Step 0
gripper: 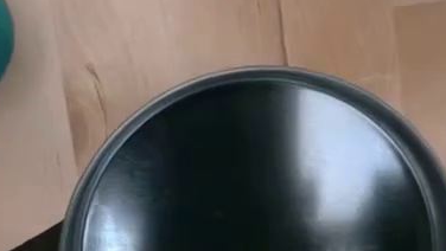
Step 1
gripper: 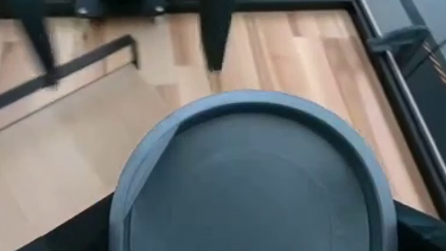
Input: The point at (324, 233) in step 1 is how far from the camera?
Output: 94 mm.
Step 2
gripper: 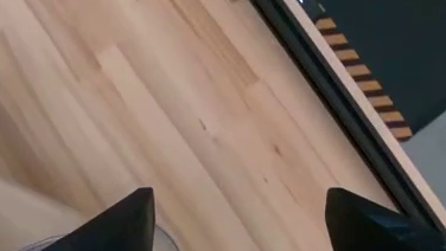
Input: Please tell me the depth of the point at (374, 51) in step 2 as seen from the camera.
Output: 1371 mm.
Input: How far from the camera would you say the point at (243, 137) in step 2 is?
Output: 370 mm.
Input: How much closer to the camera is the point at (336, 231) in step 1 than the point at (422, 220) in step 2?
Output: 283 mm.
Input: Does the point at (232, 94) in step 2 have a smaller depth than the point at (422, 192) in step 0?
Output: No.
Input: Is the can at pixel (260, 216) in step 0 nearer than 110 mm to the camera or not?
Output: Yes.
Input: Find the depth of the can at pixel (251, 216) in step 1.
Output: 96 mm.
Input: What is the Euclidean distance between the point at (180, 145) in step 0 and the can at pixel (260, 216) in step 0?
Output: 18 mm.
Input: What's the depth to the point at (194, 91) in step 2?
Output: 369 mm.
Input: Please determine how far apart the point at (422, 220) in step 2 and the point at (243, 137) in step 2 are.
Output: 193 mm.
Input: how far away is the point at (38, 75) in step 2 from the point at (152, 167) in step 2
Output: 135 mm.
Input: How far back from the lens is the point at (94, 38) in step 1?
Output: 545 mm.
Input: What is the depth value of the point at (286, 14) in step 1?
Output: 629 mm.
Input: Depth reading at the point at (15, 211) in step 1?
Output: 264 mm.
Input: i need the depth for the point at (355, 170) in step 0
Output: 65 mm.
